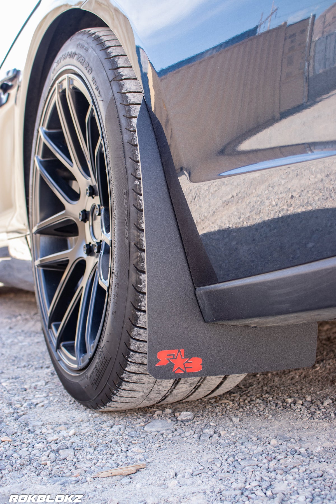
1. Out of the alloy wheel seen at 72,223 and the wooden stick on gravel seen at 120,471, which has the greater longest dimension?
The alloy wheel.
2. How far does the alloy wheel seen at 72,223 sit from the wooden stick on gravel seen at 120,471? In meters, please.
0.527 m.
